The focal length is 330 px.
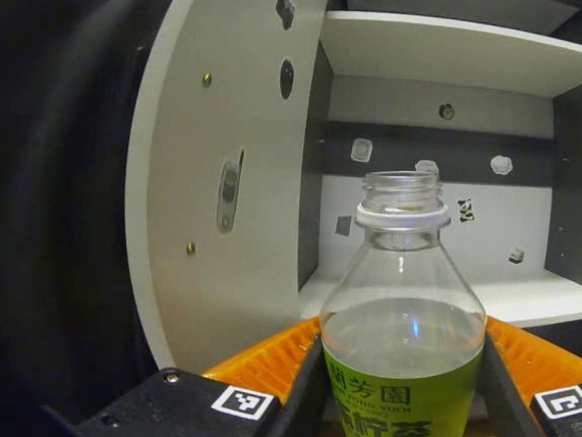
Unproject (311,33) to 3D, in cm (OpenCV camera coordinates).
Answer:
(0.8, -23.5, 31.7)

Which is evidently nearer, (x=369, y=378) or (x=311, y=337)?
(x=369, y=378)

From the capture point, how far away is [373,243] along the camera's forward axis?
11.1 cm

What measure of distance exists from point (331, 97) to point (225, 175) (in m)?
0.48

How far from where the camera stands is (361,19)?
354 millimetres

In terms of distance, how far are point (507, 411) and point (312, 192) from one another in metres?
0.50

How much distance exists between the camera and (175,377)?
9.0cm

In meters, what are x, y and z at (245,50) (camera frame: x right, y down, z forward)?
(-0.039, -0.121, 0.190)

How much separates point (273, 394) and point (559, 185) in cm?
66.5

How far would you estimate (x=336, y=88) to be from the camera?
600mm

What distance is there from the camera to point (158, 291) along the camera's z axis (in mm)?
142

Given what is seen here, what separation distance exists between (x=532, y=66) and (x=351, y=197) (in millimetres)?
433

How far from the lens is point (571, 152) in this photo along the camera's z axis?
16.75 inches

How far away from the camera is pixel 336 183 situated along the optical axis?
24.36 inches

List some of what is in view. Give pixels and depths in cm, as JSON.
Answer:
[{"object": "bottle", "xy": [403, 332], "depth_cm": 9.6}, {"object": "cabinet", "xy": [457, 52], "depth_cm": 39.1}]

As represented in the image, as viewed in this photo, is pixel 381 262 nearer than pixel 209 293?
Yes

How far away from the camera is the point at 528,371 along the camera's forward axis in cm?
7.7

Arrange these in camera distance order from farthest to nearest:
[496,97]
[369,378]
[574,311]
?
[496,97], [574,311], [369,378]
